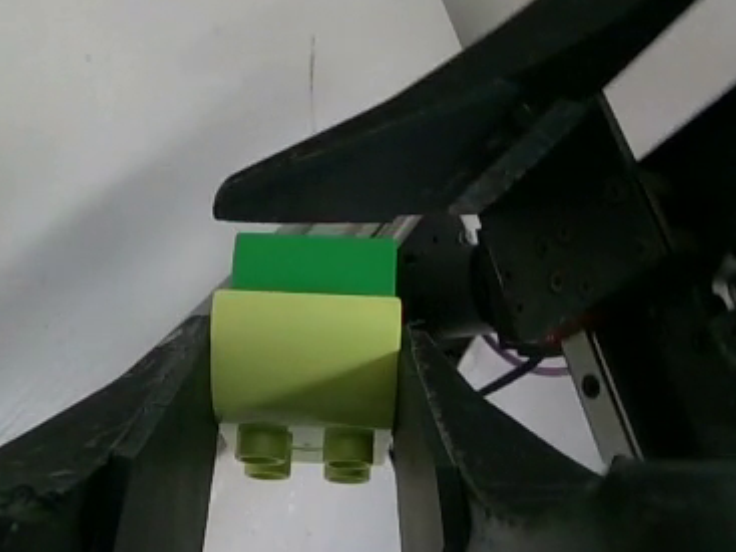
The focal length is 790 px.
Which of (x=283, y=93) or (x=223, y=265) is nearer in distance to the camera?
(x=223, y=265)

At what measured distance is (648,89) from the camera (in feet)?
2.369

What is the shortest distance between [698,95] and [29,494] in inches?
29.01

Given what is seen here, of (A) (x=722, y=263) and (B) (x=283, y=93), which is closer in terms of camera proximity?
(A) (x=722, y=263)

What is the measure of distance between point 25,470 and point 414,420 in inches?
1.74

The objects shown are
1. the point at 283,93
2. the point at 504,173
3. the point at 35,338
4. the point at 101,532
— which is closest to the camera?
the point at 101,532

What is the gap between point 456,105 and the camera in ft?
0.542

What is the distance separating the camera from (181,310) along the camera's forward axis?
0.406 metres

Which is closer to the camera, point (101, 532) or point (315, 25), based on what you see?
point (101, 532)

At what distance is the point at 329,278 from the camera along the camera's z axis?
14.8 centimetres

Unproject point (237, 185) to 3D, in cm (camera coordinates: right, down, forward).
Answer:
(-2.9, -2.0, 17.1)

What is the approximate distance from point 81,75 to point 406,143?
0.857 feet

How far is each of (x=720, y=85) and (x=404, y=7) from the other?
0.287 metres

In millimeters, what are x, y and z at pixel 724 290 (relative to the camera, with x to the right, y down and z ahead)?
(77, 3, 173)

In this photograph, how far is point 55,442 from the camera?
0.285ft

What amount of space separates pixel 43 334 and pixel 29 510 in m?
0.303

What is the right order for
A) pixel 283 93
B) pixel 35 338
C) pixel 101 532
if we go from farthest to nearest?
pixel 283 93, pixel 35 338, pixel 101 532

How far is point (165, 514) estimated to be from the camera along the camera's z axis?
0.099 meters

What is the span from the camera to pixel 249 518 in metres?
0.416

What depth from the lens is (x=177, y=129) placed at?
1.388 feet

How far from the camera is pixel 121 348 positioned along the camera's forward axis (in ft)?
1.222

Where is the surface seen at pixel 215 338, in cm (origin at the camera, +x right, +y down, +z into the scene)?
(-2.6, 1.1, 13.4)
